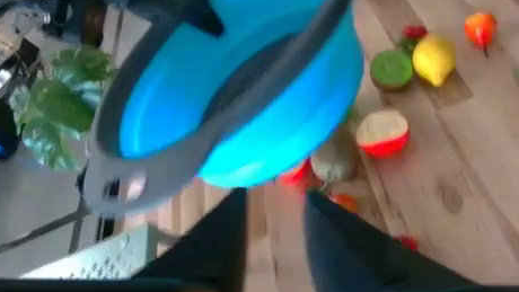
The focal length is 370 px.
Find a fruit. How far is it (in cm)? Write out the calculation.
Position in the image: (433, 55)
Edge pixels: (421, 77), (446, 40)
Span in the image = √((446 − 421)² + (77 − 40)²) = 45 px
Actual span ≈ 4.8 cm
Distance from the camera = focal length × actual span ÷ span in the image = 370 × 4.8 ÷ 45 = 39.5 cm
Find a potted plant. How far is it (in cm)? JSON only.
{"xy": [54, 106], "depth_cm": 47.4}
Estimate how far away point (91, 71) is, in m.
0.49
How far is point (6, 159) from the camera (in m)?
3.74
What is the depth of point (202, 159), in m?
0.15
